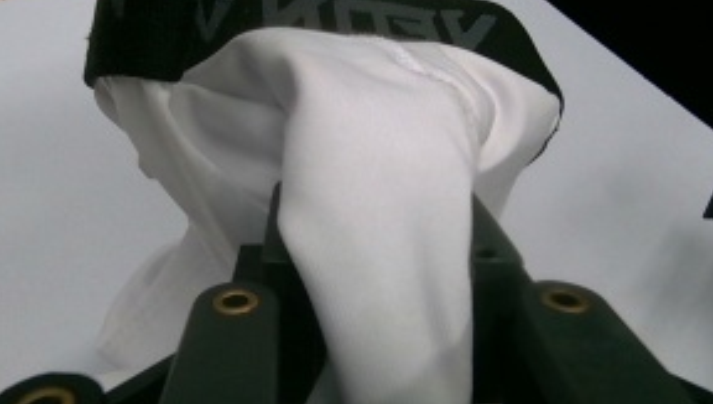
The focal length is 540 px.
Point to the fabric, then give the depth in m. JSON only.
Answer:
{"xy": [380, 261], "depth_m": 0.081}

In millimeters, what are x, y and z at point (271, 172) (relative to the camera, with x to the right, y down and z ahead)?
(-18, -6, 110)

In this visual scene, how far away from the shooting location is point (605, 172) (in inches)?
14.46

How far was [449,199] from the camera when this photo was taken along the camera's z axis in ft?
0.29

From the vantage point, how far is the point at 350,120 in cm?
9.0

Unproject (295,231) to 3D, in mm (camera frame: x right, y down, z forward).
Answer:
(-9, 4, 82)

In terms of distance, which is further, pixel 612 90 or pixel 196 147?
pixel 612 90

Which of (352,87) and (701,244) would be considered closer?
(352,87)

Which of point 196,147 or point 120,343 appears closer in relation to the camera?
point 196,147

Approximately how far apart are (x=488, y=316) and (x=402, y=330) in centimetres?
1.4

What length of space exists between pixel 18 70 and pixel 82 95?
3.3 centimetres

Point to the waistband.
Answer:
(305, 6)

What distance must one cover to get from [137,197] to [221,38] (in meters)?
0.13

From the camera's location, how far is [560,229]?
1.051ft

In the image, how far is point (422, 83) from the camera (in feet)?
0.33

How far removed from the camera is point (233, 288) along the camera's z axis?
0.251 ft

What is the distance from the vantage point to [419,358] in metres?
0.08

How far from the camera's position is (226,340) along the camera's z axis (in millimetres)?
66
